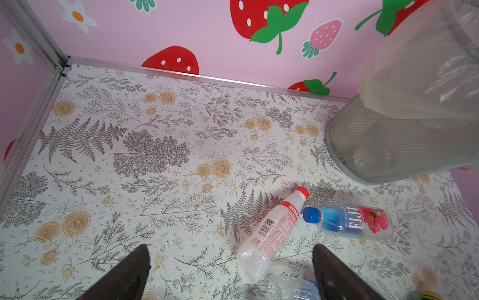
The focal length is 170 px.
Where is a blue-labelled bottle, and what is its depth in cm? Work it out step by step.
Pixel: (346, 220)
Opposite edges: (303, 213), (392, 227)
Apparent size = √((392 − 303)² + (227 − 213)²) = 90 px
Physical size ≈ 17.5 cm
Depth = focal length × physical size ÷ apparent size = 170 × 17.5 ÷ 90 = 33.1 cm
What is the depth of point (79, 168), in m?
0.329
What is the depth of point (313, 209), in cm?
34.3
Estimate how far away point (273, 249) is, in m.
0.289
